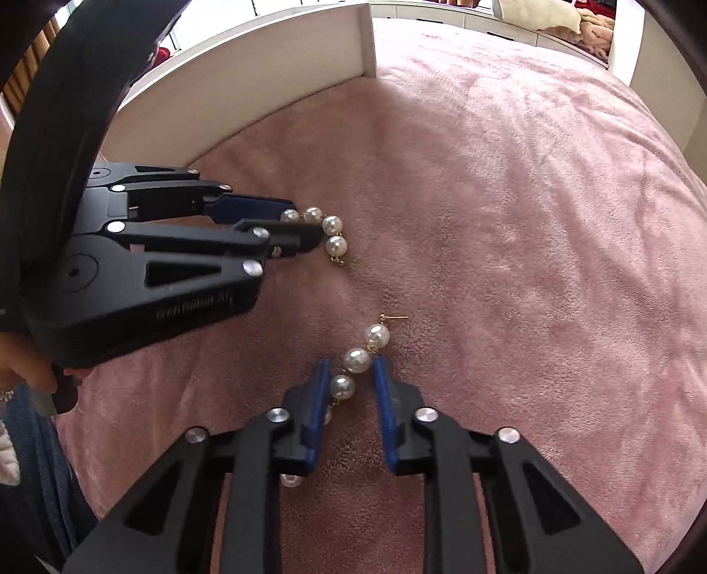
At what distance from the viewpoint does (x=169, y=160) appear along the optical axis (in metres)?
0.191

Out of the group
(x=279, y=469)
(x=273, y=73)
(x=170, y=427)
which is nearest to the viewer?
(x=279, y=469)

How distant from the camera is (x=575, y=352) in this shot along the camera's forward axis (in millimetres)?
98

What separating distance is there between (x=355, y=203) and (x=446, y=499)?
0.150 m

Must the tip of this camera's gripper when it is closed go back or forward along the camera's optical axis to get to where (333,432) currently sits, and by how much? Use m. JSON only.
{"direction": "back", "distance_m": 0.019}

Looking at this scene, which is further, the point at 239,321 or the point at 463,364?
the point at 239,321

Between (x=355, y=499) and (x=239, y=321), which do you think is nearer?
(x=355, y=499)

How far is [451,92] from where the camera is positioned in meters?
0.201

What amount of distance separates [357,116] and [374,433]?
0.748 feet

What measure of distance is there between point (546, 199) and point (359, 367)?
0.156 m

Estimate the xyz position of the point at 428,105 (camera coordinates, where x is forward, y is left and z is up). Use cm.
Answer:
(19.2, -6.7, 16.6)

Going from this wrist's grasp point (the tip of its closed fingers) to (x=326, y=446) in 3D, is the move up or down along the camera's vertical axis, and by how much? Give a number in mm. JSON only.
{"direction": "down", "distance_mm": 33}

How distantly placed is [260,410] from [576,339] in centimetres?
16.1

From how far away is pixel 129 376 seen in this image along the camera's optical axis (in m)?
0.128

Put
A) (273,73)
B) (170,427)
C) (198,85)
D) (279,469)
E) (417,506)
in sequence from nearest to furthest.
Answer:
(279,469) < (417,506) < (170,427) < (198,85) < (273,73)

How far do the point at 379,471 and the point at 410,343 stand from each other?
0.061 m

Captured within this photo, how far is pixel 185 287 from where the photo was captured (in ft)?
0.214

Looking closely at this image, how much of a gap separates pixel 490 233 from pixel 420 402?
9.9 centimetres

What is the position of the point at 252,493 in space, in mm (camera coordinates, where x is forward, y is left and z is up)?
(46, 23, -45)

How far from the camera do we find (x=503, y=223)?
13.5 cm

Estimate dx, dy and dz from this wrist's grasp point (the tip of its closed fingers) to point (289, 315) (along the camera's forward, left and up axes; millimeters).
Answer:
(6, 34, 25)

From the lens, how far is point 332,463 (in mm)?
105

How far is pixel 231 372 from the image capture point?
125 mm

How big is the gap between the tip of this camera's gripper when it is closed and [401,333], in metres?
0.028

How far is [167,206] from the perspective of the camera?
109 millimetres

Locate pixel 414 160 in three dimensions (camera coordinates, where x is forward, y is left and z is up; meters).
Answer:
(0.163, -0.040, 0.089)

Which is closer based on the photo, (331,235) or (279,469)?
(279,469)
